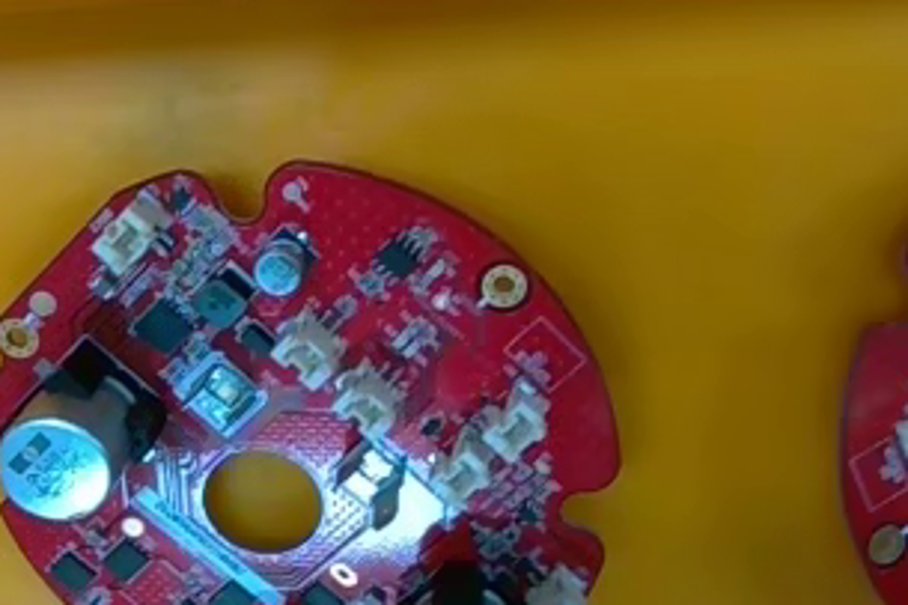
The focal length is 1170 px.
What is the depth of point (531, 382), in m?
0.167
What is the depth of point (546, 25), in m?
0.168
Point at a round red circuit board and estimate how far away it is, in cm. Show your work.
Pixel: (293, 484)
Edges: (87, 225), (433, 570)
Size in the image = sqrt((433 - 87)**2 + (570 - 225)**2) = 489 px
Physical size ~ 7.2 cm
Depth = focal length * physical size / size in the image = 1170 * 7.2 / 489 = 17.2 cm
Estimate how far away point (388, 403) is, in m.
0.162
